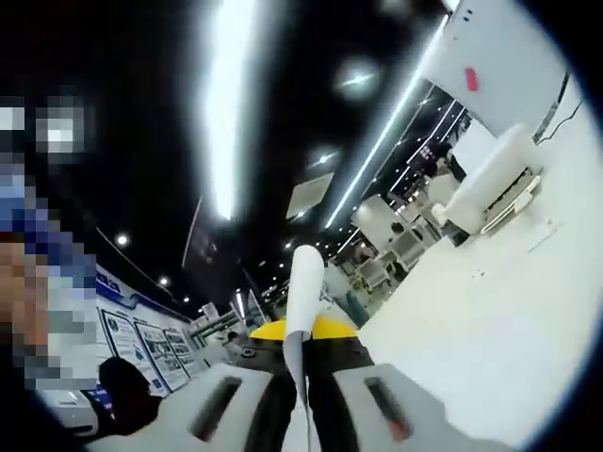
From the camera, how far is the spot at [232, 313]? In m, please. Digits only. 4.28
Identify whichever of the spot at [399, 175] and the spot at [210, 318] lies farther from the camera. spot at [399, 175]
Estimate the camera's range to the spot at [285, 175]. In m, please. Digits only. 3.03
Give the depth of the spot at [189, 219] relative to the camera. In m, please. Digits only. 2.53
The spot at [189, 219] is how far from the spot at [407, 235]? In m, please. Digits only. 3.07
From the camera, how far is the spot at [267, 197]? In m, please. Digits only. 3.17
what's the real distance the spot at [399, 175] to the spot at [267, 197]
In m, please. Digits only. 4.27
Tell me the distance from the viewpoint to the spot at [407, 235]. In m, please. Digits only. 2.48
